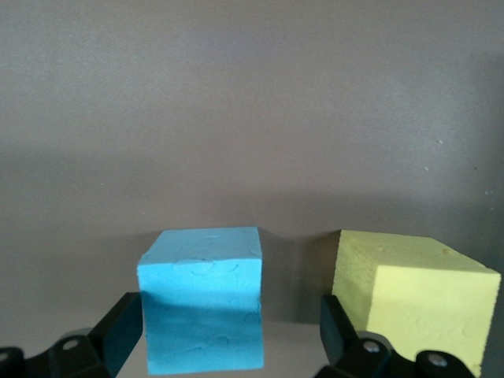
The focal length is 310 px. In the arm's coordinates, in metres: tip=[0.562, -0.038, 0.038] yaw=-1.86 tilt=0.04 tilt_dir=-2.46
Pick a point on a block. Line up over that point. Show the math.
Block: pixel (200, 275)
Where the gripper would land: (233, 301)
Offset right in the picture: about -0.015 m
Offset up in the picture: about 0.022 m
Picture right, in the arm's axes = (cos(yaw), sin(yaw)) = (cos(-1.86), sin(-1.86)) = (-0.285, -0.958)
Picture up, in the arm's axes = (-sin(yaw), cos(yaw)) = (0.958, -0.285)
Move = offset right * picture right + offset up * picture up = -0.015 * (-0.285, -0.958) + 0.022 * (0.958, -0.285) = (0.025, 0.008) m
Target = tip + move = (0.562, -0.038) + (0.025, 0.008) = (0.587, -0.030) m
Distance to move = sqrt(0.025^2 + 0.008^2) = 0.026 m
Already lined up (within 0.02 m)? 0.026 >= 0.02, so no
